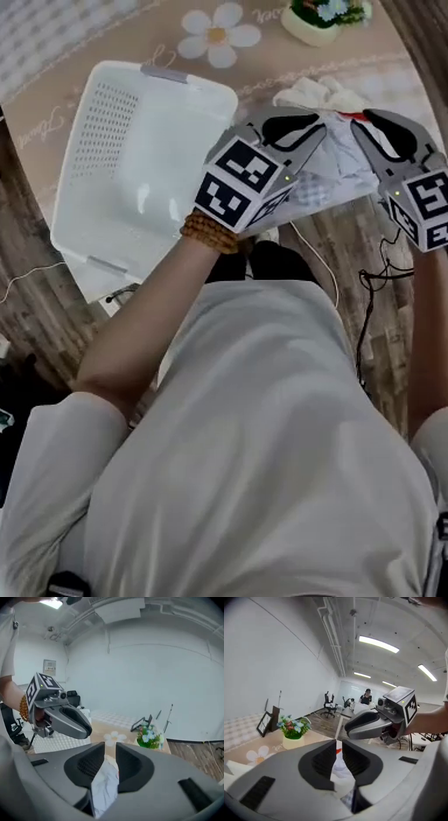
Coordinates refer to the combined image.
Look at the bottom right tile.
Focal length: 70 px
[request] Distance of the point at x=279, y=677 from the lens?
[reply] ~970 mm
[request] If I drew a straight line from the point at x=279, y=677 to the point at x=372, y=723, how long would it be?
[reply] ~1563 mm
[request] The point at x=319, y=661 from the point at x=282, y=663, distance?
[reply] ~1368 mm
